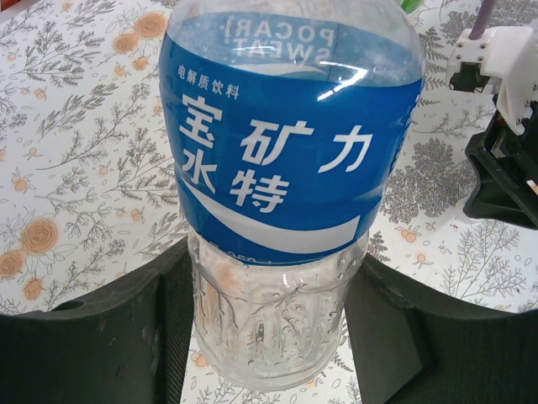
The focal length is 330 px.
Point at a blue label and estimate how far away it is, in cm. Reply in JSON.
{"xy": [284, 159], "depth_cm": 6.3}
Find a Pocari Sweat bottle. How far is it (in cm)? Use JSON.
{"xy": [290, 96], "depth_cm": 5.7}
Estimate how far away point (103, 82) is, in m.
0.406
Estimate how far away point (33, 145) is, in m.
0.385
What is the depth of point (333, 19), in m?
0.067
